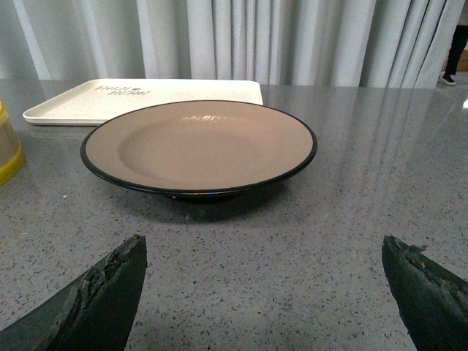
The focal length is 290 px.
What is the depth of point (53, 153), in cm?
35.4
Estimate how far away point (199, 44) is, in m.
0.647
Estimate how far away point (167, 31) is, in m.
0.649
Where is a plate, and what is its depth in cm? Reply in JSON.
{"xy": [198, 142], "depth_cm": 33.1}
